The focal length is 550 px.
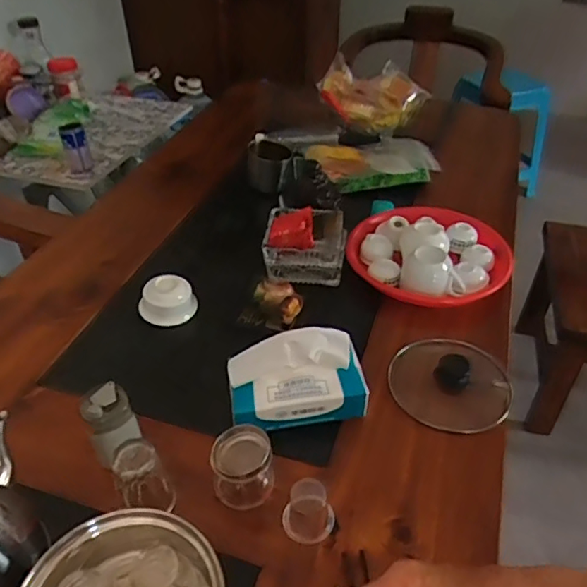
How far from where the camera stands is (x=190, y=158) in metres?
1.229

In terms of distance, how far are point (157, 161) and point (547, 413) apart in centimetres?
116.4

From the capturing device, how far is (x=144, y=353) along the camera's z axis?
0.769 metres

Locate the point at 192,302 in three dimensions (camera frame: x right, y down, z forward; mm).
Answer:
(-151, 13, 834)

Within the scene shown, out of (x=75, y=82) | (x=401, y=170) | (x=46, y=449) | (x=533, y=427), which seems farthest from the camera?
(x=75, y=82)

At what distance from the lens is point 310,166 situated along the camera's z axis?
101.6 cm

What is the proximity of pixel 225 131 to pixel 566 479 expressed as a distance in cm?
117.3

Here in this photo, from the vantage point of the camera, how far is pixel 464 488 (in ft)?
1.958

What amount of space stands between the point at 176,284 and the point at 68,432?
0.836 ft

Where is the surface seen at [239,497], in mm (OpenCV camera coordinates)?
(-56, 213, 578)

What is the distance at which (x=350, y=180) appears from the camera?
1.070 meters

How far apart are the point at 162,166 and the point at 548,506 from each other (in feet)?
4.020

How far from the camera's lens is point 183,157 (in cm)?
122.9

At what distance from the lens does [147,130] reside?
1660mm

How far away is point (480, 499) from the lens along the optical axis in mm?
591

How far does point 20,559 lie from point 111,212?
0.760 m

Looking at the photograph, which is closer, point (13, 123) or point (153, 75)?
point (13, 123)

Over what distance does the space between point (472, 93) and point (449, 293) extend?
1787mm

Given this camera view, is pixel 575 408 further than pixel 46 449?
Yes

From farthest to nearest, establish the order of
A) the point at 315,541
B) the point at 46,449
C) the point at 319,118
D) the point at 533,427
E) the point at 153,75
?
1. the point at 153,75
2. the point at 533,427
3. the point at 319,118
4. the point at 46,449
5. the point at 315,541

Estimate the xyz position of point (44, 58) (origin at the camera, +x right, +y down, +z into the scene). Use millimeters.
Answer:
(-829, -782, 1849)

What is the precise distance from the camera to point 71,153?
1454mm

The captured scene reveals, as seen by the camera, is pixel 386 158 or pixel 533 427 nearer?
pixel 386 158
